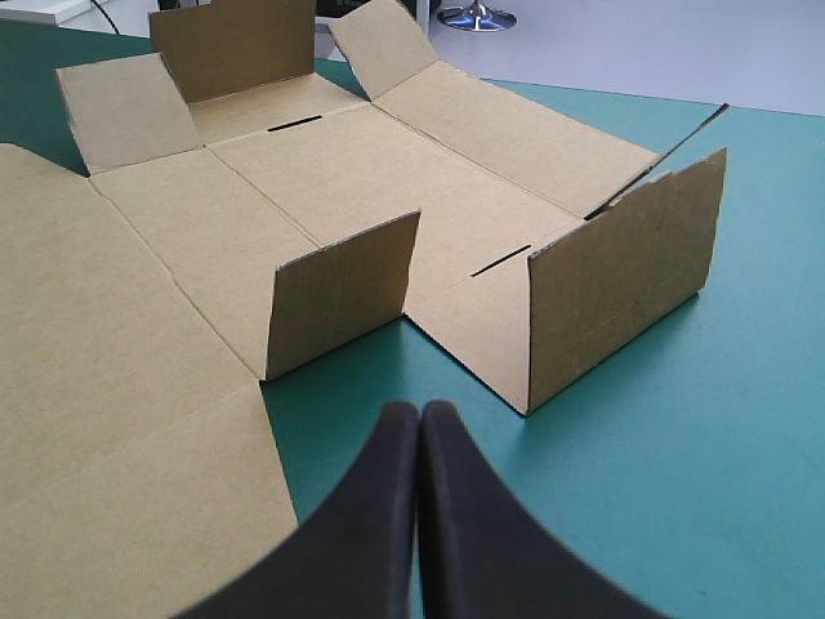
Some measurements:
| tool tip to the slit at <480, 271> | 326 mm |
